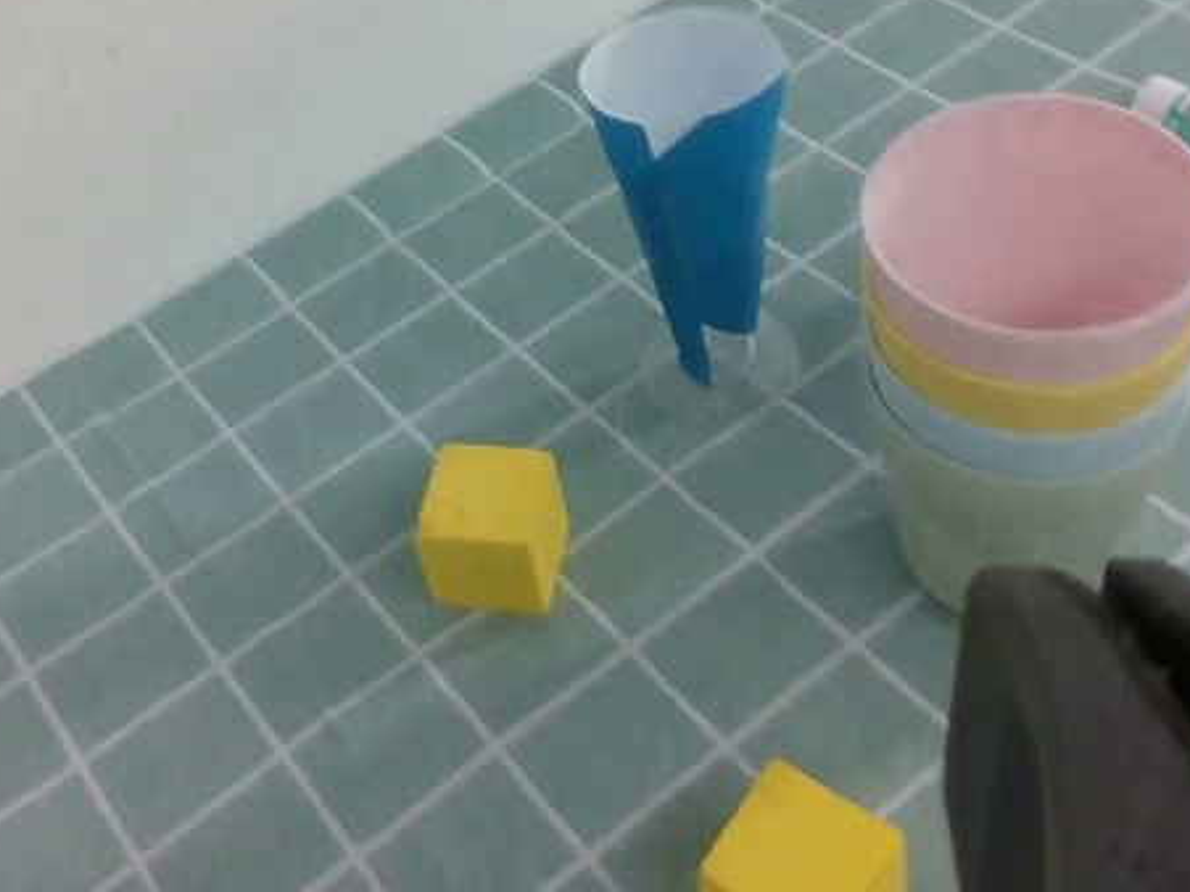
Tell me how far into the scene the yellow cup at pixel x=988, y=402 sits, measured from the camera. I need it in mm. About 380 mm.
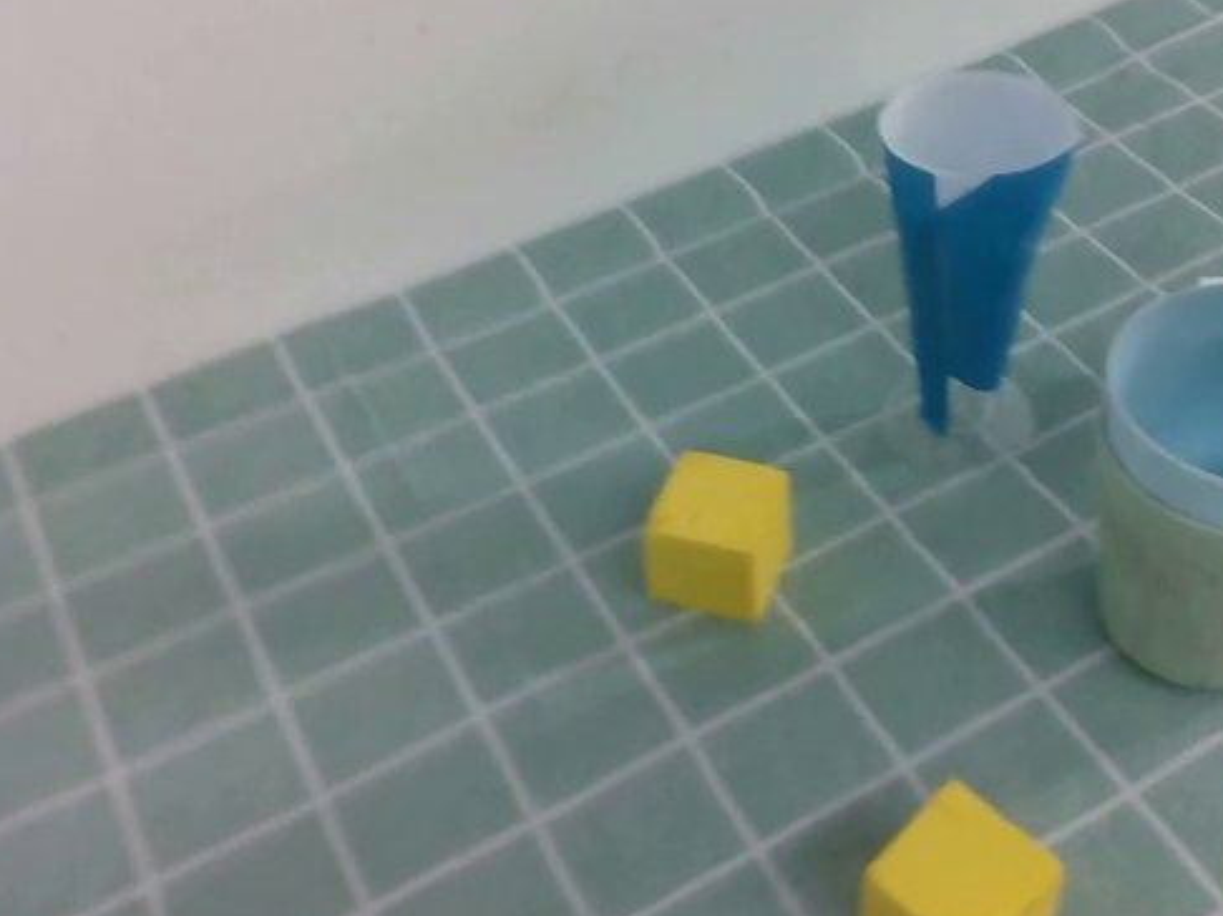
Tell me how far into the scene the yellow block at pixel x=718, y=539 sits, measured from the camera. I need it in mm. About 465 mm.
